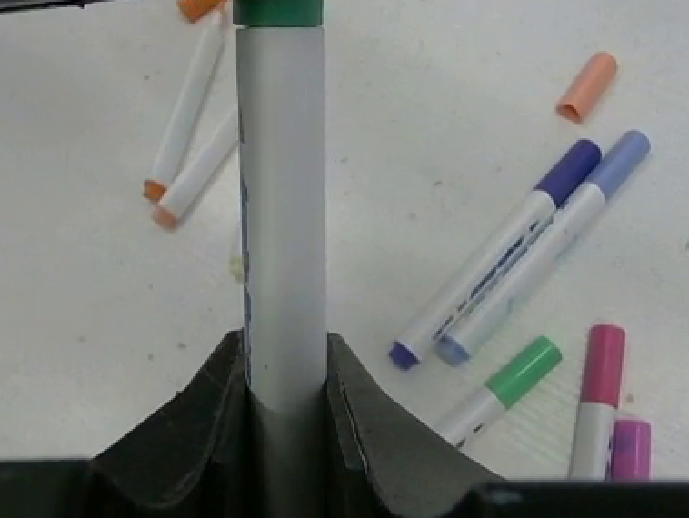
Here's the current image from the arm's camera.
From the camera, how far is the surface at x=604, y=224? Roughly 30.1 cm.
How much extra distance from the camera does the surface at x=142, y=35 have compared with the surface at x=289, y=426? Roughly 26.3 cm.
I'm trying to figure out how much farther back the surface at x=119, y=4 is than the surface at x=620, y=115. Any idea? Roughly 6.8 cm.
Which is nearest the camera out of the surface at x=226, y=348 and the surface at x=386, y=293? The surface at x=226, y=348.
